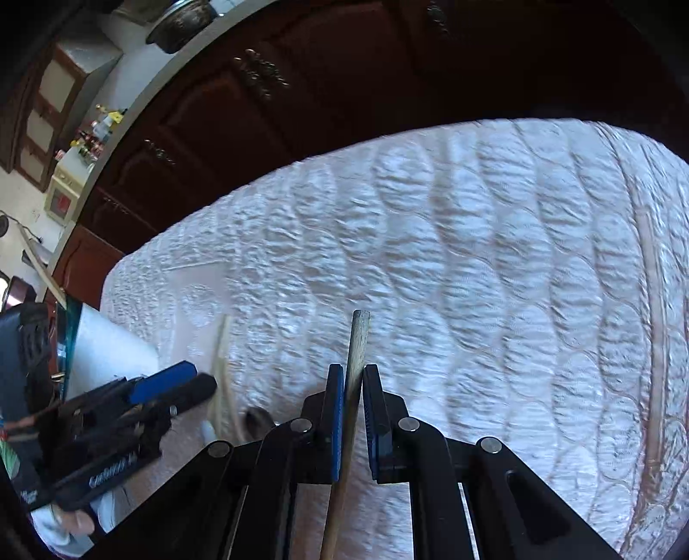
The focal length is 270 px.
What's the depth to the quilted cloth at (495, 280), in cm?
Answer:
11.5 cm
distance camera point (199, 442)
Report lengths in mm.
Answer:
176 mm
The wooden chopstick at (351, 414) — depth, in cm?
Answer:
10.5 cm
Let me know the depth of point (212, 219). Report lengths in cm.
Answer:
19.3 cm
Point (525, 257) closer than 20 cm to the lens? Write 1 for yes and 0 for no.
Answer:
1
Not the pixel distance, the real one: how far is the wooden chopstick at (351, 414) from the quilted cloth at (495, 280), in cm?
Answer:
9.2 cm
